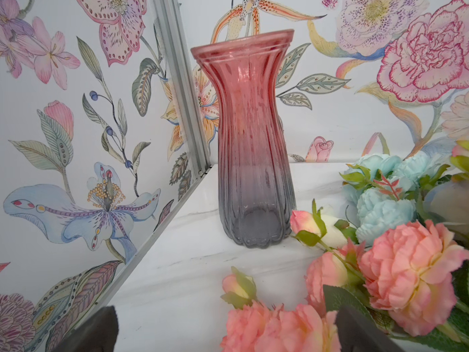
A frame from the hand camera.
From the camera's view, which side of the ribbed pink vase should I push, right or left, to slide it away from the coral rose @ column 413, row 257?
right
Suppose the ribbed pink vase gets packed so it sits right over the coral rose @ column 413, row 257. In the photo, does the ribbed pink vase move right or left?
right
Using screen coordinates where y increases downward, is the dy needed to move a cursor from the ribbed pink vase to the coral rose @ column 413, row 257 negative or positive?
positive
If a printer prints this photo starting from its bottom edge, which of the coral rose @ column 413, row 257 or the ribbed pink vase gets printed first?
the coral rose
